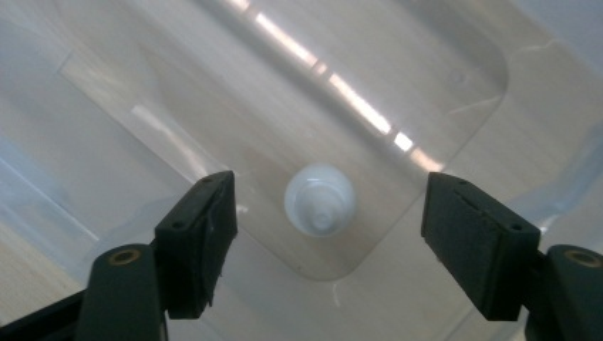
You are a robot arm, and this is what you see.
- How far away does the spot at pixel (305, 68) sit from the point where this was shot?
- Depth: 0.179 m.
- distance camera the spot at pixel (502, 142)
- Estimated at 0.176 m.
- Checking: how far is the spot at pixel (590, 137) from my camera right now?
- I'd estimate 0.174 m.
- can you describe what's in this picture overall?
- a black two-fingered gripper is open above a clear plastic bin or tray. a small, round, translucent whitish object sits inside it, between the fingers. bright reflections show on the plastic, and there's a light beige surface underneath.
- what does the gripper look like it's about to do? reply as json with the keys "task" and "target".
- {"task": "likely picking up or having just put down an object", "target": "small round translucent whitish object"}
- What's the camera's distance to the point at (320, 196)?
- The depth is 0.182 m.
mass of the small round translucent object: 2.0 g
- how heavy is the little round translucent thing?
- it has a mass of 2.0 g.
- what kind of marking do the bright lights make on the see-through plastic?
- shiny broken white streaks
